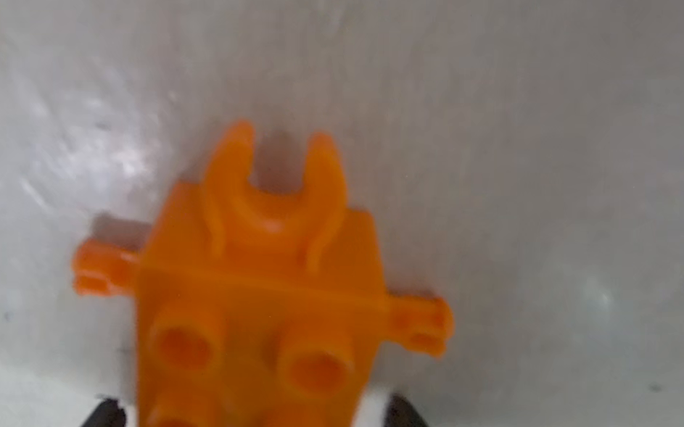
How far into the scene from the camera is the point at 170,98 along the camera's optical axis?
6.5cm

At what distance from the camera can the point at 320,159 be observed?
6.8 cm

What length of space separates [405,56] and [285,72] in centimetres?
1.6

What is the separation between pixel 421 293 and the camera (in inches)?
3.37

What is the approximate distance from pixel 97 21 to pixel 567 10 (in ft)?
0.193

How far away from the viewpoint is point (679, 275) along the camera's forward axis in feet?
0.279

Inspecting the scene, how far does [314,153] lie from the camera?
69mm

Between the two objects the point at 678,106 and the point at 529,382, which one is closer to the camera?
the point at 678,106

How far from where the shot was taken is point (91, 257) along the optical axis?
0.245ft

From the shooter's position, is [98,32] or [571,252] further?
[571,252]

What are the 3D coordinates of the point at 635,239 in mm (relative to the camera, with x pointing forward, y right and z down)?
(81, 42, 3)

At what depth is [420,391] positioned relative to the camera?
0.098 meters

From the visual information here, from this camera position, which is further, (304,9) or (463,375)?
(463,375)

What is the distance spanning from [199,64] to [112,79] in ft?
0.042

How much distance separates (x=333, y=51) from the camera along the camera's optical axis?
6.3 centimetres

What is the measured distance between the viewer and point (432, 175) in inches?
2.91

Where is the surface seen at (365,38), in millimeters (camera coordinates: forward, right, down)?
(63, 3, -21)

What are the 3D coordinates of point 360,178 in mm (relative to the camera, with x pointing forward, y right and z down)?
(74, 2, -5)

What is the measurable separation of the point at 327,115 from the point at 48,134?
4.2cm

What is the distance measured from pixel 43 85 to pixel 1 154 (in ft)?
0.048

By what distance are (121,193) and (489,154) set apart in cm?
5.5
